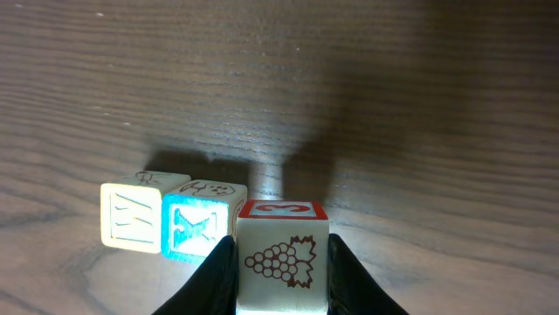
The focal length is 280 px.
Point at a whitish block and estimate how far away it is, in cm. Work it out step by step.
Location: (131, 195)
Edges: (138, 250), (147, 172)
Apparent size = √((147 − 138)² + (250 − 172)²) = 79 px
Physical size ≈ 3.8 cm
Depth = focal length × physical size ÷ apparent size = 280 × 3.8 ÷ 79 = 13.5 cm
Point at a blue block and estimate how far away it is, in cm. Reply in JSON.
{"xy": [195, 217], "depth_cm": 12.1}
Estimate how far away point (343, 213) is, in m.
0.14
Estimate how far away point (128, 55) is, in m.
0.15
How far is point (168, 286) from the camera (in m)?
0.16
